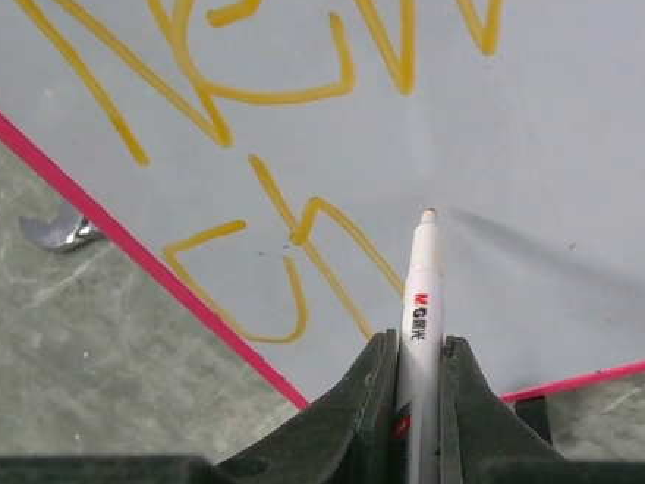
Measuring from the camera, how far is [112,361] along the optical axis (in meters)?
0.373

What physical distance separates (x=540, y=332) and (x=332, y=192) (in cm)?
10.2

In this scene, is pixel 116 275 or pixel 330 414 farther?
pixel 116 275

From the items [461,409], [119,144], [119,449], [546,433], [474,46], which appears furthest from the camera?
[119,449]

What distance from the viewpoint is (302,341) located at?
244mm

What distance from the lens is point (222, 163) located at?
18.3 centimetres

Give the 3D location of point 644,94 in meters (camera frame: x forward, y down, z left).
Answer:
(0.152, -0.038, -0.082)

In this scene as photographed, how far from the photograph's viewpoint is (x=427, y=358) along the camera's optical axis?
118 mm

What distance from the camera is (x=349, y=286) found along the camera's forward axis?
0.219 metres

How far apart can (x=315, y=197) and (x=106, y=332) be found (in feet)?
0.755

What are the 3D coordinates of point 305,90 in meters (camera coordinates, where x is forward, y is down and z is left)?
(0.163, -0.037, 0.003)

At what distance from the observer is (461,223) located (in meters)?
0.192

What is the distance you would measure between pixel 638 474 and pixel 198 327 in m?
0.338

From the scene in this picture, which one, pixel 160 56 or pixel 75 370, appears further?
pixel 75 370

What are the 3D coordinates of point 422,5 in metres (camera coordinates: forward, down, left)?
(0.143, -0.053, -0.023)

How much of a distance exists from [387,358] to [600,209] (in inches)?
3.99

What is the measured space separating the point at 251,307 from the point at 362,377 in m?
0.126

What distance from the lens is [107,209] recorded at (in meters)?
0.200

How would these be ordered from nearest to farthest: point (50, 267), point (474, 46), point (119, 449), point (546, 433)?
point (474, 46)
point (546, 433)
point (119, 449)
point (50, 267)

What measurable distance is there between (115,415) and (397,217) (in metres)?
0.242

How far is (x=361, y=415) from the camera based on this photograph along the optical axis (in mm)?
91

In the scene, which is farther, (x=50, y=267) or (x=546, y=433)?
(x=50, y=267)

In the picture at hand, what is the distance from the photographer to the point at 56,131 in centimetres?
18.0
